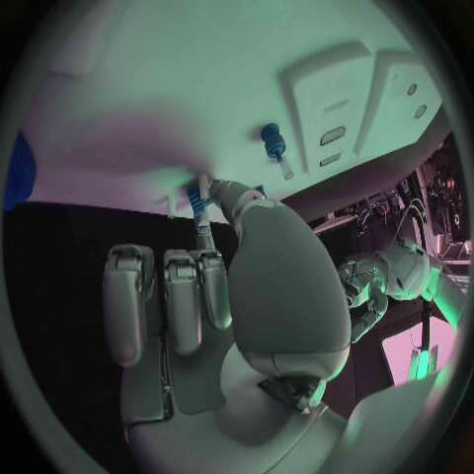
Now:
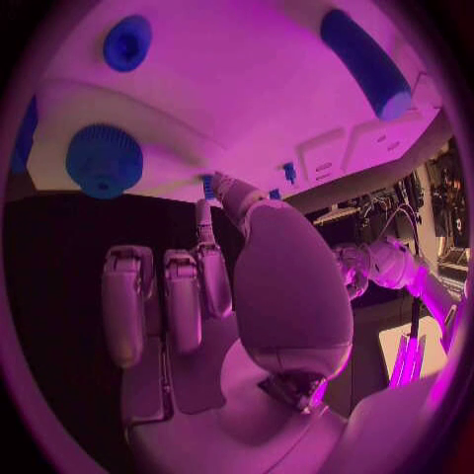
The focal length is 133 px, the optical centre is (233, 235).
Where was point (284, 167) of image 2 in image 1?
[263, 134]
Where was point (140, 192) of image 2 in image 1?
[59, 196]
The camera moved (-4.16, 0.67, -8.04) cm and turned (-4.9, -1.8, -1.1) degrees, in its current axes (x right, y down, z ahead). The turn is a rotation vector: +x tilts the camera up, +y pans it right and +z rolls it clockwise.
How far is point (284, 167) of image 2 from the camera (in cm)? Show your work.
Match in image 1: (263, 134)
Lens distortion: too large to triangulate
Depth: about 15.9 cm
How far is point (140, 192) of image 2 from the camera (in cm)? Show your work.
Match in image 1: (59, 196)
Lens distortion: too large to triangulate
Depth: about 13.6 cm
